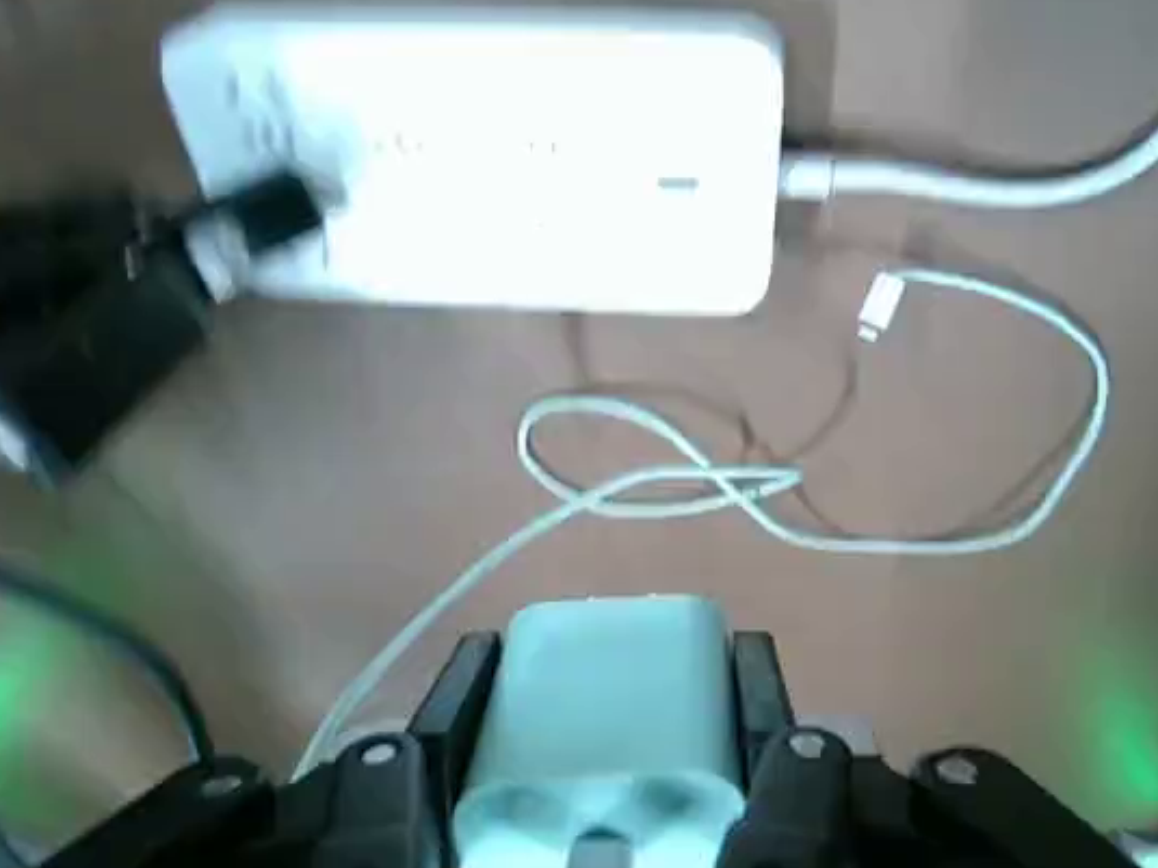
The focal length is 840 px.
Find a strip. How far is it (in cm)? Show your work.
Location: (479, 154)
Edges: (186, 149), (777, 163)
Size in the image = sqrt((777 - 186)^2 + (163 - 149)^2) = 591 px
Real size ≈ 18.3 cm
Distance = focal length * real size / size in the image = 840 * 18.3 / 591 = 26.0 cm
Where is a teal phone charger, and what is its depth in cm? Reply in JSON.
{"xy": [607, 704], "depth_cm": 12.6}
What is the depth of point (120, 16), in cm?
26.1
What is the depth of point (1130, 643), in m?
0.408
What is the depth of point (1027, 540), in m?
0.370
